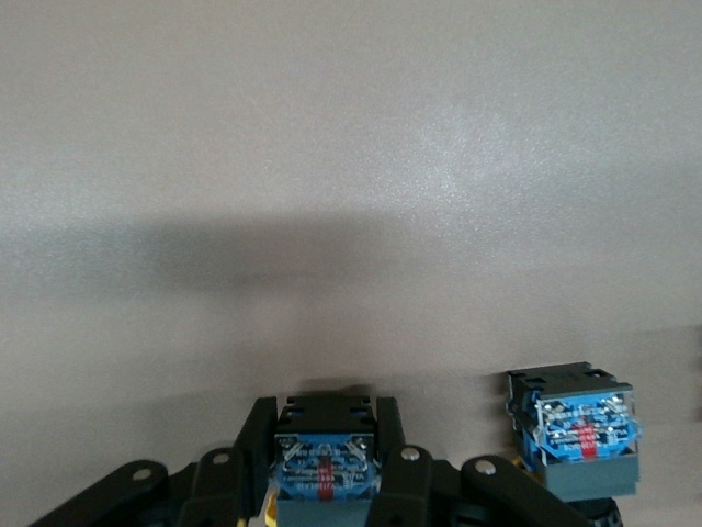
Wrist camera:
> Please tell me the depth of the spot at (129, 309) as seen from the camera. No need to be exact.
165 millimetres
> From this vantage point, how far off is the spot at (557, 253)? No need to be exact.
163 millimetres
> Work out how far the spot at (327, 290) is from the camera's viewpoint. No need to be exact.
165 millimetres
> the depth at the spot at (224, 205)? No need to be exact.
161 millimetres
> How far does the spot at (615, 443) lie from the point of view of this shot? No need to be exact.
141 millimetres
> how far away is the spot at (557, 253) from the spot at (327, 290)
No need to be exact.
90 millimetres
> What is the depth value of the spot at (363, 180)? No need to be exact.
160 millimetres
> Depth estimate for the spot at (493, 492), please. No need to be exact.
98 millimetres
